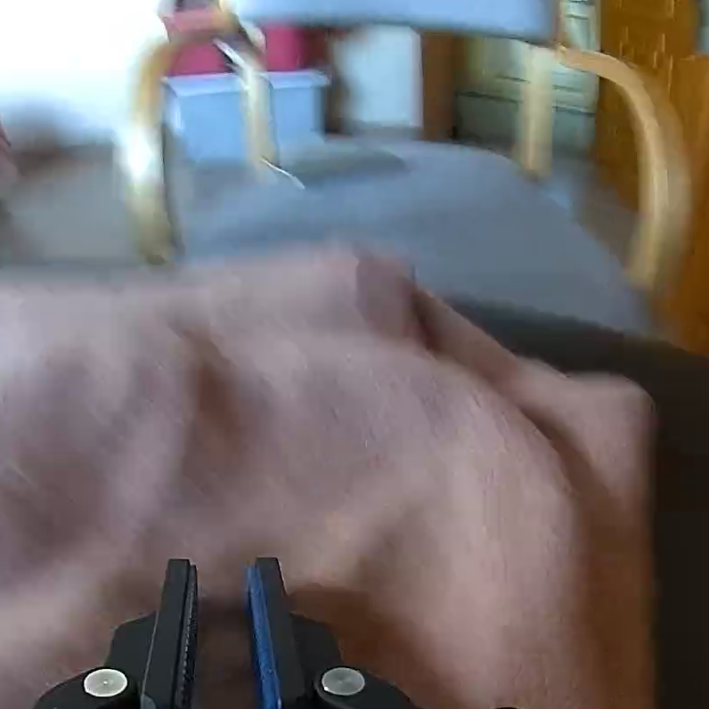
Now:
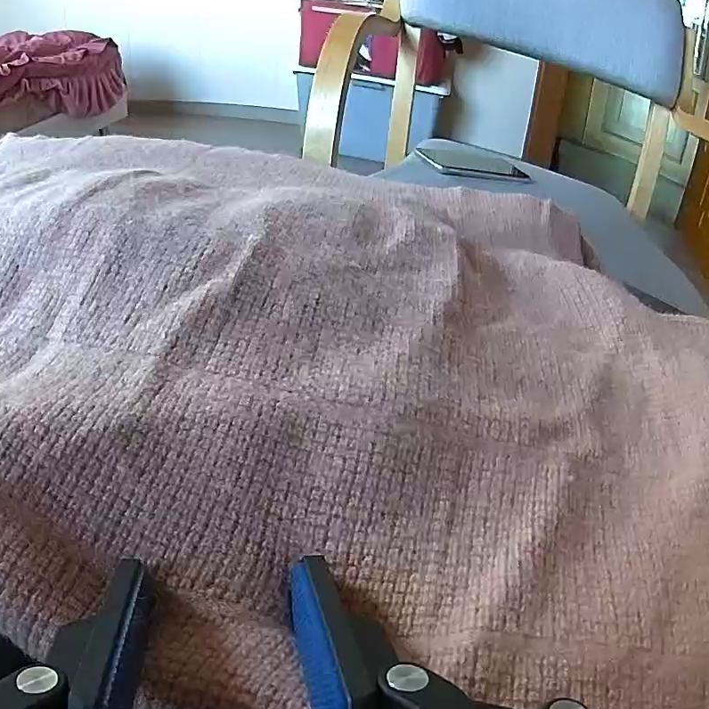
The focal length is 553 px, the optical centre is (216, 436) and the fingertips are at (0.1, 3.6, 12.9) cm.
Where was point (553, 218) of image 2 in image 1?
[364, 275]
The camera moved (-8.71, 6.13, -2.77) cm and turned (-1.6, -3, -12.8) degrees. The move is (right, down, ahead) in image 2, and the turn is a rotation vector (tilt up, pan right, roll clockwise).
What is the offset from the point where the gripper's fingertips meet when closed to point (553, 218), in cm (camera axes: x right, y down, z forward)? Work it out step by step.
Match in image 1: (364, 275)
Lens distortion: too large to triangulate
Depth by eye ~ 21.0 cm
Right of the camera ~ 15.9 cm
Down from the camera ~ -10.3 cm
From the fingertips = (right, down, depth) - fingertips = (15.9, -10.3, 21.0) - (0.1, 3.6, 12.9) = (15.8, -13.9, 8.1) cm
Is that point where the fingertips would close? no
